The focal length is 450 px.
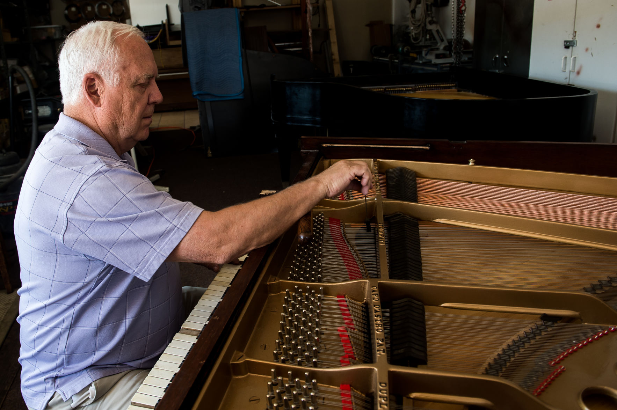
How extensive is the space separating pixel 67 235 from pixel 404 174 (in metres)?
1.29

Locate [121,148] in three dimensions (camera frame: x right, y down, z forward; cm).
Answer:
(-58, -18, 141)

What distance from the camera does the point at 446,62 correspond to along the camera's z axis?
504 centimetres

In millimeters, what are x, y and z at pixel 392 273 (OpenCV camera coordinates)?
(242, 197, 1300)

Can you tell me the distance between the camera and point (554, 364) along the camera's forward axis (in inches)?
41.6

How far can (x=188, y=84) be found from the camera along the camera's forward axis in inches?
328

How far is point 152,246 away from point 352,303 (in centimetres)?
51

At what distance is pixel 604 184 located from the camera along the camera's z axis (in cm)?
166

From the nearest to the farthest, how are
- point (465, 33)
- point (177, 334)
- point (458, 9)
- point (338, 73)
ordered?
point (177, 334) → point (458, 9) → point (465, 33) → point (338, 73)

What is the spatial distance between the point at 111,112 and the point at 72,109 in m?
0.10

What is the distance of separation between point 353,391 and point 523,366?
0.46m

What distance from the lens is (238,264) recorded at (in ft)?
4.39

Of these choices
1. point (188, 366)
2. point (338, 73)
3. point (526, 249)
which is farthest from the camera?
point (338, 73)

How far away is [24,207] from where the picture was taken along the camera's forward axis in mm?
1177

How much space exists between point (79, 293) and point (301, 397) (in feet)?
2.34

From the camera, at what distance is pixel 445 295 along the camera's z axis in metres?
1.16

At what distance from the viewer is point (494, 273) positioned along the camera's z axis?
1445 mm

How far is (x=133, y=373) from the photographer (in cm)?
128

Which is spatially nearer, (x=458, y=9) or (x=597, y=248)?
(x=597, y=248)

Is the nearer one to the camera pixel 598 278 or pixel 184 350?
pixel 184 350

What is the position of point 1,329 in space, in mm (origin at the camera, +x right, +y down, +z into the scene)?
(-1723, 699, 2547)

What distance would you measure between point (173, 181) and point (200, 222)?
157 inches
